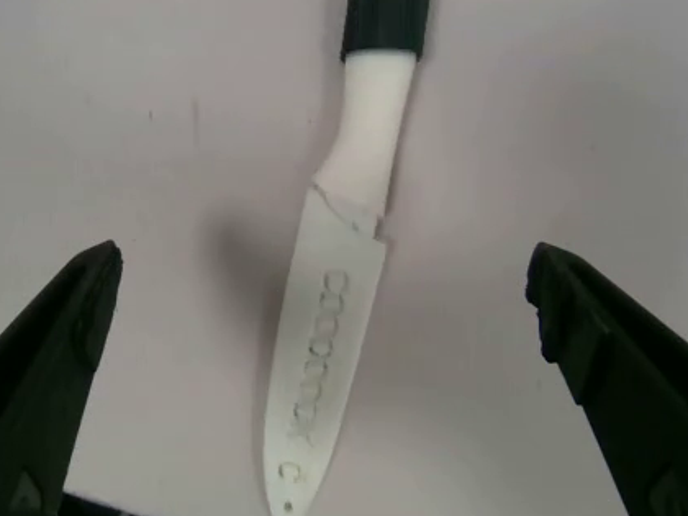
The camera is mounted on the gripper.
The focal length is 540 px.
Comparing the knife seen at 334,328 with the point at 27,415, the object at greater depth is the knife seen at 334,328.
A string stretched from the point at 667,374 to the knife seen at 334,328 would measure 9.8cm.
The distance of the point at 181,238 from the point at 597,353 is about 12.3cm.
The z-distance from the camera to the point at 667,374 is 8.9cm.
